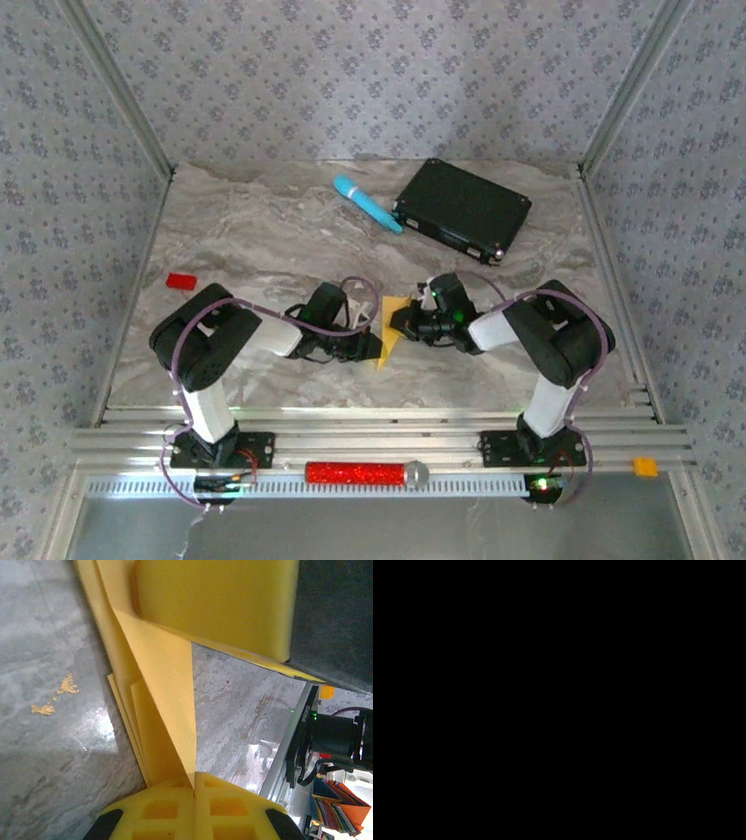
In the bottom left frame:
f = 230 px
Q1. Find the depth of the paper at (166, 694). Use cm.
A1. About 7.6 centimetres.

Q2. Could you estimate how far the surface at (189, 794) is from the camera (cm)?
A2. About 7.2 centimetres.

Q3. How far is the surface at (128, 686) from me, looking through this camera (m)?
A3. About 0.067 metres.

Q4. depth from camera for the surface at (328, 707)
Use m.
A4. About 0.614 metres.

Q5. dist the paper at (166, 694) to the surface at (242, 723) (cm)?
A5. About 8.8 centimetres.

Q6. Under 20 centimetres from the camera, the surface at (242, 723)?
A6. Yep.

